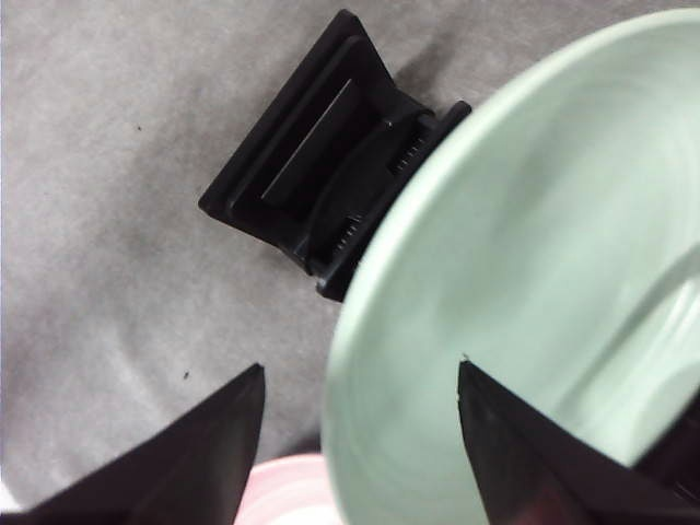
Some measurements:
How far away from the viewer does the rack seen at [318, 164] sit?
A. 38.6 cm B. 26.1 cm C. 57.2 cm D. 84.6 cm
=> B
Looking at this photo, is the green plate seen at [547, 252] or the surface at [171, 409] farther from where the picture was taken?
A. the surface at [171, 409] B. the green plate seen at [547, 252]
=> A
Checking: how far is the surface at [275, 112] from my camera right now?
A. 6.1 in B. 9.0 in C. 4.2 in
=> B
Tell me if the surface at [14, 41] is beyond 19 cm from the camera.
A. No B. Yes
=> B
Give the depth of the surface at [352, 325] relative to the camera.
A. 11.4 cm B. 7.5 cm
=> A
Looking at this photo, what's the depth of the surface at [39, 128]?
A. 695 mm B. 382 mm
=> B
